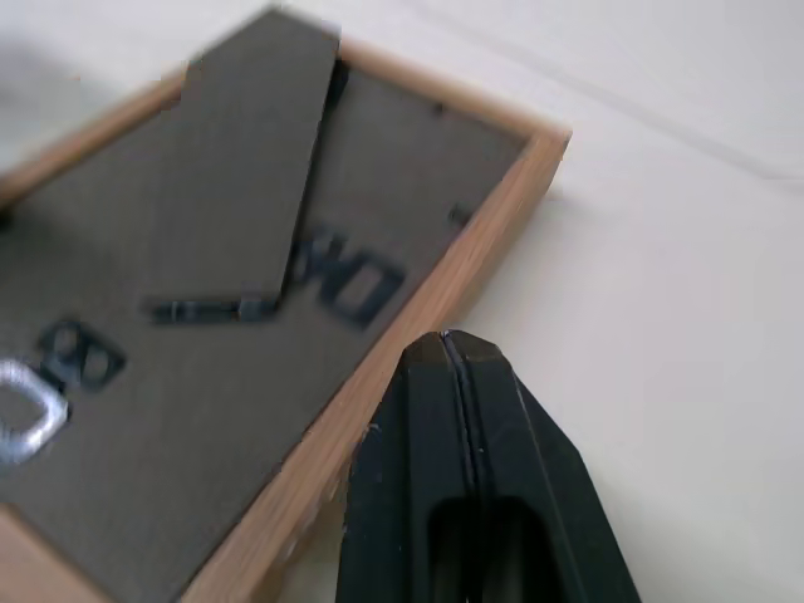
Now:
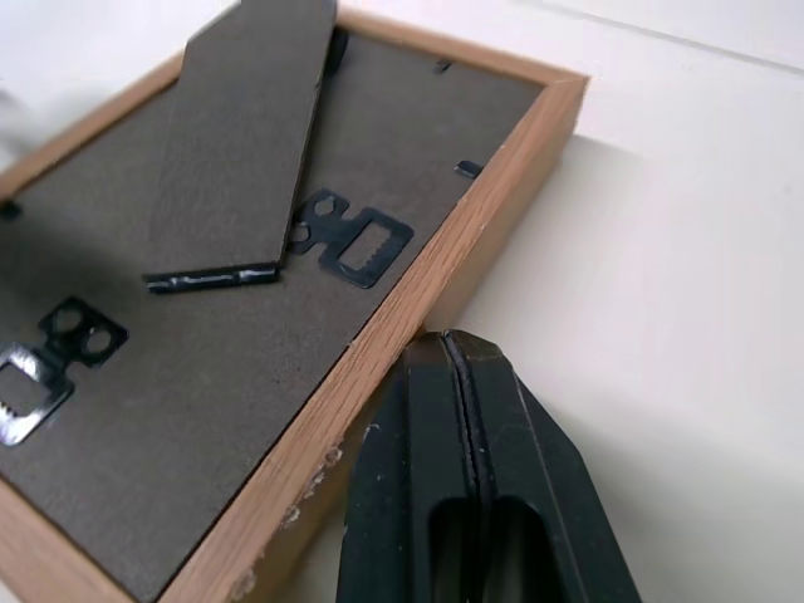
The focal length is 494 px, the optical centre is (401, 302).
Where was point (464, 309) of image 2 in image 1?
hidden
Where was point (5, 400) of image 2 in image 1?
moved
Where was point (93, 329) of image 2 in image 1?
moved
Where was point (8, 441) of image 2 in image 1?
moved
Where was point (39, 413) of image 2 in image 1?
moved
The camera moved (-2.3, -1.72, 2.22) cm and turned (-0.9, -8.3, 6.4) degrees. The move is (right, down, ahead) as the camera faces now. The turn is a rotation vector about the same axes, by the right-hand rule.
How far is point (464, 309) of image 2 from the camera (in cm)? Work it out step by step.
Same point in image 1: hidden, so can't triangulate
Depth ≈ 13.7 cm
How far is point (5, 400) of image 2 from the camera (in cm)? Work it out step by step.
Same point in image 1: it moved, so can't triangulate
Depth ≈ 9.5 cm
